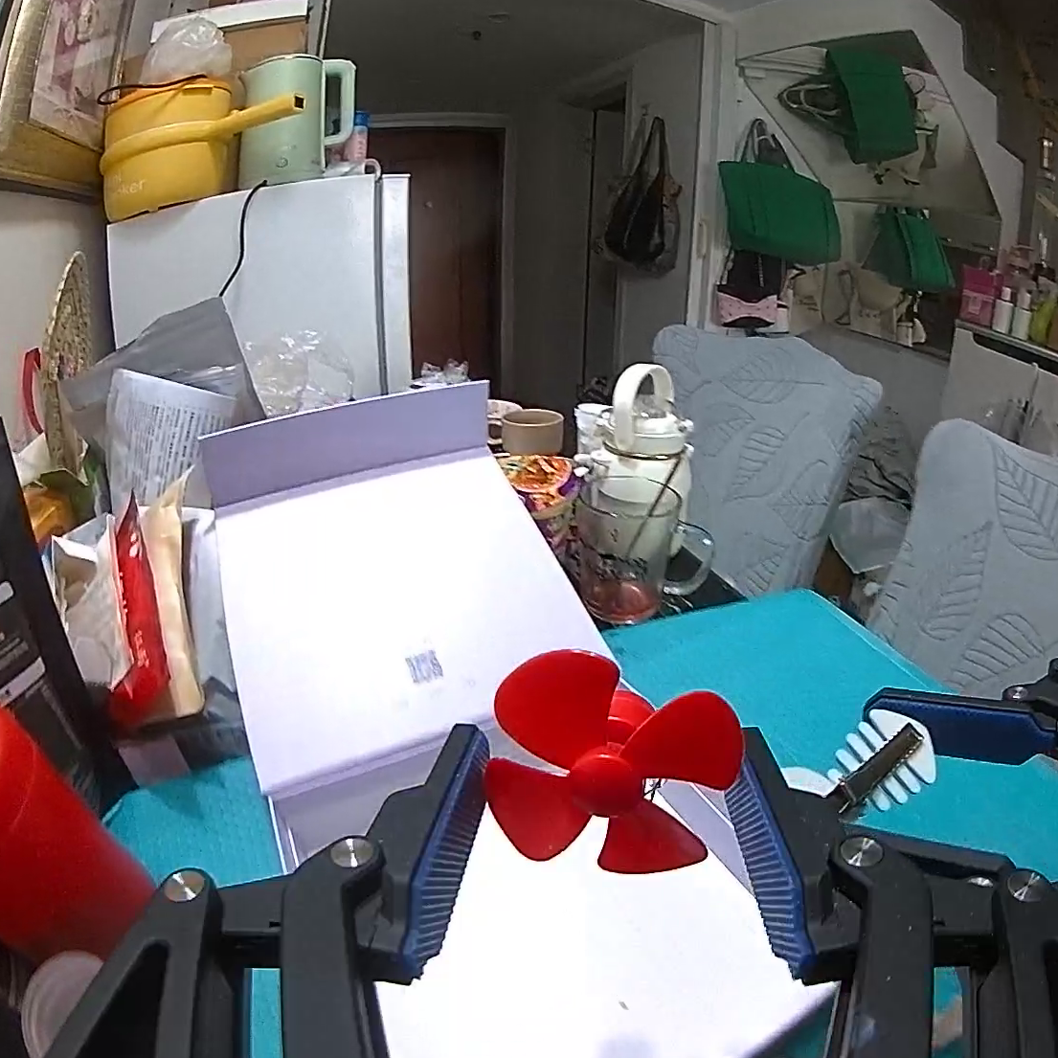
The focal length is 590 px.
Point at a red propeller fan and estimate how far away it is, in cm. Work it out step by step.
Location: (562, 705)
Edge pixels: (528, 751), (732, 781)
Size in the image = √((732 - 528)² + (781 - 751)²) = 206 px
True size ≈ 3.9 cm
Distance = focal length × true size / size in the image = 590 × 3.9 / 206 = 11.2 cm
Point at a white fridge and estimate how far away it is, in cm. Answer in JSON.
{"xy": [327, 255], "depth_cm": 73.9}
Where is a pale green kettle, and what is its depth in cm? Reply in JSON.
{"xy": [280, 151], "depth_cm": 62.5}
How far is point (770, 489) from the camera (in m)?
0.774
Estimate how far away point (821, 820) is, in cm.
8.6
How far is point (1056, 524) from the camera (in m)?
0.446
